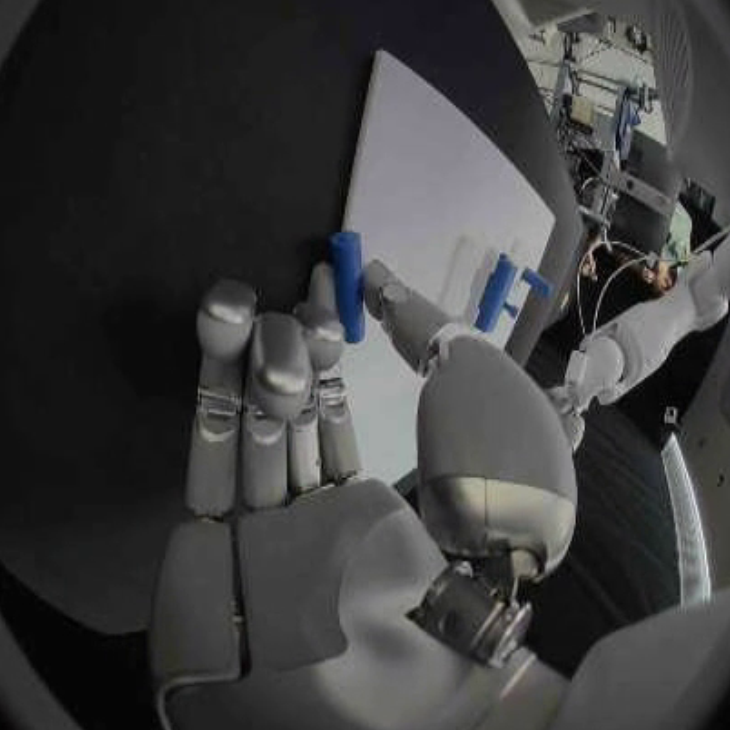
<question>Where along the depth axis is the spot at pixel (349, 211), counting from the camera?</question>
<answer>Around 11.3 centimeters.</answer>
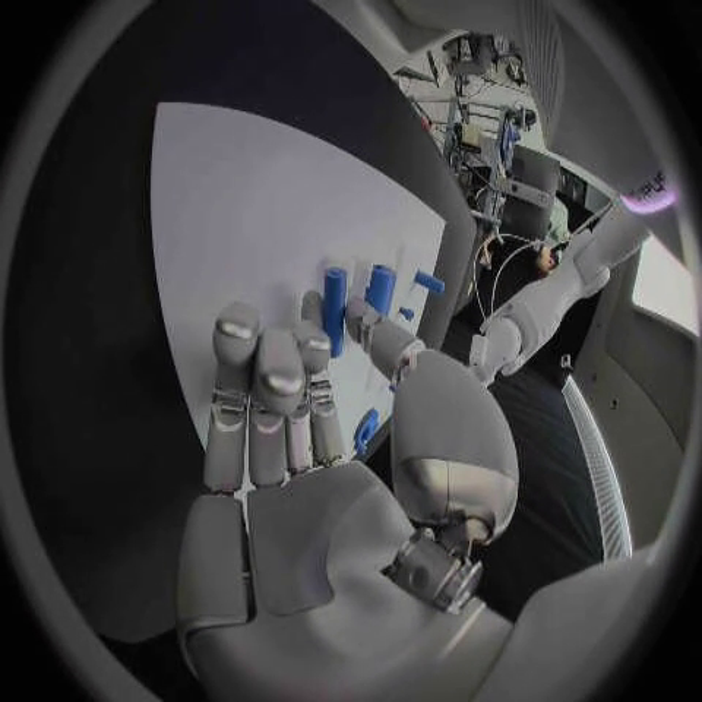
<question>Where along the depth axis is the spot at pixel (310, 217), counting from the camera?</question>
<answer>Around 12.3 centimeters.</answer>
